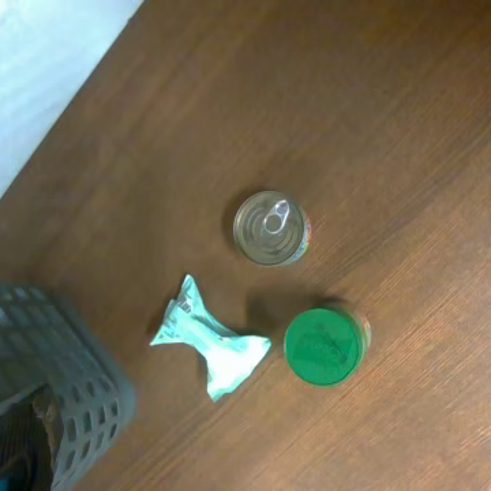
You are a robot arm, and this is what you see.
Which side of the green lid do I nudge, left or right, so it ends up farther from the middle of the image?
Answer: left
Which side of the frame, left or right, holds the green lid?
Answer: right
